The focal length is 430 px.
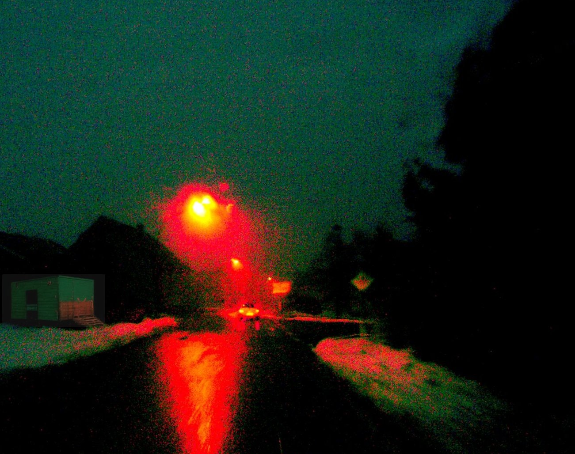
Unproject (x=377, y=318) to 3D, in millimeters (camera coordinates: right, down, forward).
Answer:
(2650, 2713, 12743)

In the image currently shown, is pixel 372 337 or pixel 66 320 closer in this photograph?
pixel 372 337

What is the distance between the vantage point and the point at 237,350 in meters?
12.6

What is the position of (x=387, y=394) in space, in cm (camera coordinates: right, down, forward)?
(156, 257, 652)

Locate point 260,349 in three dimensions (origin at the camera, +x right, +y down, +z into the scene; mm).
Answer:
(-810, 3774, 12903)

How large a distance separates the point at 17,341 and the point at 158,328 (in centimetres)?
671

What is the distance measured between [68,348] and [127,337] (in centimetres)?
409

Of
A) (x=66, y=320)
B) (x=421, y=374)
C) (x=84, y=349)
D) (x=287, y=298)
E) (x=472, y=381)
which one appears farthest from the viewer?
(x=287, y=298)

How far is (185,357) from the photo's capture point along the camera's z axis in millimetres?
10677

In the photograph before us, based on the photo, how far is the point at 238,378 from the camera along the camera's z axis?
25.8 feet

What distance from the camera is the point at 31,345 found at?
13558 millimetres

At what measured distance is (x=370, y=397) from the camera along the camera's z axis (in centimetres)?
643

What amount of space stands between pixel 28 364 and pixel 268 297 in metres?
58.8

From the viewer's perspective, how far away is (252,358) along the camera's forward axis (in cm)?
1058

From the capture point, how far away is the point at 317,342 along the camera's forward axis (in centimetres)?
1433

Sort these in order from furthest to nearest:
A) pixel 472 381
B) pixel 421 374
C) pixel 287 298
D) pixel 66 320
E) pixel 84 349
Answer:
pixel 287 298 → pixel 66 320 → pixel 84 349 → pixel 421 374 → pixel 472 381

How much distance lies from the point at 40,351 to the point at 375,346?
978cm

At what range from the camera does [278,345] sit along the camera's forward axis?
216 feet

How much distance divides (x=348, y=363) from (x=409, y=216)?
27.6ft

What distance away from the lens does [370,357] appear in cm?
998

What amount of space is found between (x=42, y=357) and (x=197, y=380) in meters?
6.43

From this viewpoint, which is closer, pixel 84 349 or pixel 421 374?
pixel 421 374

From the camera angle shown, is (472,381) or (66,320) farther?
(66,320)
